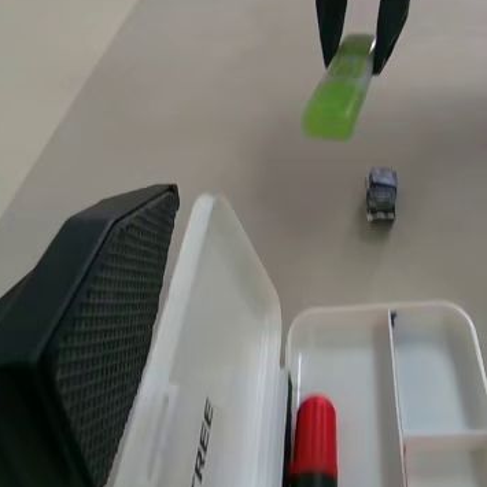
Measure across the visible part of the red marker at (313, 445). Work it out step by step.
Actual span: about 1.5 cm
Edge pixels: (294, 445), (335, 445)
Span in pixels = 335 - 294 = 41 px
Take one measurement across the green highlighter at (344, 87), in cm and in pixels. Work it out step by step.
Actual span: about 2.4 cm
Edge pixels: (323, 80), (365, 94)
Span in pixels = sqrt((365 - 323)^2 + (94 - 80)^2) = 44 px
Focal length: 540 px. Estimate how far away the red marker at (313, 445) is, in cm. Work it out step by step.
Depth = focal length * actual span / span in pixels = 540 * 1.5 / 41 = 19.8 cm
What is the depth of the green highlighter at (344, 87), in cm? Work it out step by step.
Depth = focal length * actual span / span in pixels = 540 * 2.4 / 44 = 29.5 cm
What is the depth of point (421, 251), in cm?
26.8
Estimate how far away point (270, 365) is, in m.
0.220
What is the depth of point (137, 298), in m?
0.080
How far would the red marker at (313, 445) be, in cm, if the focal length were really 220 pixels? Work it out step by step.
Depth = focal length * actual span / span in pixels = 220 * 1.5 / 41 = 8.0 cm
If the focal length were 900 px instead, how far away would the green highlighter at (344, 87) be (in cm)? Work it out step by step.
Depth = focal length * actual span / span in pixels = 900 * 2.4 / 44 = 49.1 cm
